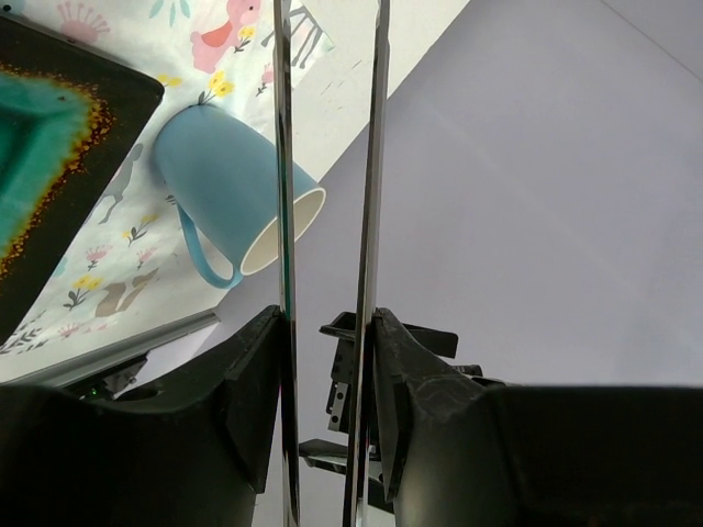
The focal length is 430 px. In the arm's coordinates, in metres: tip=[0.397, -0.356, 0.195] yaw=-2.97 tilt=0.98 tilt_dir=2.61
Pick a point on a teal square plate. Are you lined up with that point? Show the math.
Teal square plate: pixel (77, 109)
Going straight down, the gripper lands at: (31, 48)
Error right in the picture ~ -0.008 m (measured in the arm's xy plane; from this camera angle, the point appears right of the landing spot)
Error up in the picture ~ -0.043 m
Picture right, in the arm's axes = (cos(yaw), sin(yaw)) = (cos(-2.97), sin(-2.97)) = (-0.985, -0.171)
Picture up, in the arm's axes = (-sin(yaw), cos(yaw)) = (0.171, -0.985)
Move = error right * picture right + error up * picture up = -0.008 * (-0.985, -0.171) + (-0.043) * (0.171, -0.985) = (0.001, 0.044) m
Target = tip + move = (0.397, -0.356) + (0.001, 0.044) = (0.398, -0.312) m
Distance to move = sqrt(0.001**2 + 0.044**2) = 0.044 m
Lined up (within 0.02 m)? 0.044 >= 0.02, so no
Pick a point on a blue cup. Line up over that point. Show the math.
Blue cup: pixel (218, 167)
Going straight down, the gripper lands at: (31, 48)
Error right in the picture ~ 0.020 m
Error up in the picture ~ -0.116 m
Picture right, in the arm's axes = (cos(yaw), sin(yaw)) = (cos(-2.97), sin(-2.97)) = (-0.985, -0.171)
Picture up, in the arm's axes = (-sin(yaw), cos(yaw)) = (0.171, -0.985)
Move = error right * picture right + error up * picture up = 0.020 * (-0.985, -0.171) + (-0.116) * (0.171, -0.985) = (-0.040, 0.111) m
Target = tip + move = (0.397, -0.356) + (-0.040, 0.111) = (0.357, -0.245) m
Distance to move = sqrt((-0.040)**2 + 0.111**2) = 0.118 m
Lined up before the move (within 0.02 m)? 0.118 >= 0.02, so no
